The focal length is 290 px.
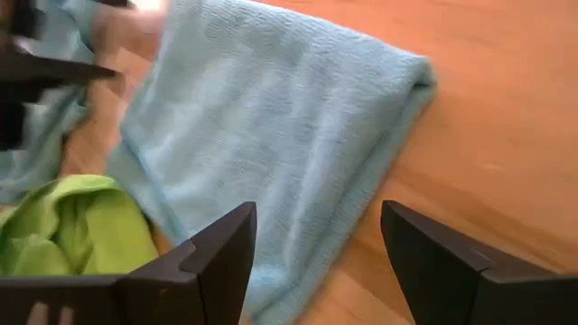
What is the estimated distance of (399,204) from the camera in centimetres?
10.1

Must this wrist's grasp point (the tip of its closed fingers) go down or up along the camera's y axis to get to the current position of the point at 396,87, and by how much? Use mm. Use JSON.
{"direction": "up", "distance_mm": 50}

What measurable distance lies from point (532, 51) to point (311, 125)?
9.0 cm

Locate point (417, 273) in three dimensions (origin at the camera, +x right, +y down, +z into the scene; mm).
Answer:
(34, 30, 80)

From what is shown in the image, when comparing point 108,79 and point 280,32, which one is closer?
point 280,32

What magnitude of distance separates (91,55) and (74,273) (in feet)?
0.773

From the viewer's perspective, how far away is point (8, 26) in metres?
0.193

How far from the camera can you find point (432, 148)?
4.62 inches

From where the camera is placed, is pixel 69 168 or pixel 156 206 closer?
pixel 156 206

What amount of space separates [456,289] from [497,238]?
1.93 inches

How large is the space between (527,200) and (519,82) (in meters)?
0.043

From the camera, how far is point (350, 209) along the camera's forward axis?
131mm

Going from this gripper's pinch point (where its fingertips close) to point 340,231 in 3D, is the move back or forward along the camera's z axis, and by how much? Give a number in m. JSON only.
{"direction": "forward", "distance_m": 0.023}

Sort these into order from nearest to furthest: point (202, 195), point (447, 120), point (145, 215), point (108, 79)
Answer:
point (447, 120) < point (202, 195) < point (145, 215) < point (108, 79)

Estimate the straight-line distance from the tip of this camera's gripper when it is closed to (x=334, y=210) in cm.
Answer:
2.6

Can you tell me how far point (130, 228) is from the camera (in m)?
0.217

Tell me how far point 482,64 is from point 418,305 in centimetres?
9.3

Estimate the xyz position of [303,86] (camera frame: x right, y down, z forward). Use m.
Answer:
(0.005, -0.040, 0.152)

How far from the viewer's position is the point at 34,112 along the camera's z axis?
326mm

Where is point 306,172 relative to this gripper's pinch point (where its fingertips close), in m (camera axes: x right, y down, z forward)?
(-0.005, -0.014, 0.034)

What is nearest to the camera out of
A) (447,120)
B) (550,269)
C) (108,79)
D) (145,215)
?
(550,269)

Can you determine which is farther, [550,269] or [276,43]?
[276,43]

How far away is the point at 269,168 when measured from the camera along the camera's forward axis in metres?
0.159

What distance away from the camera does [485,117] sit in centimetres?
10.9

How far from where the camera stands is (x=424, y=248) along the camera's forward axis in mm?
76

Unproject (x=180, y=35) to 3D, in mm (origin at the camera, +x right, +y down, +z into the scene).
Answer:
(-84, -95, 215)
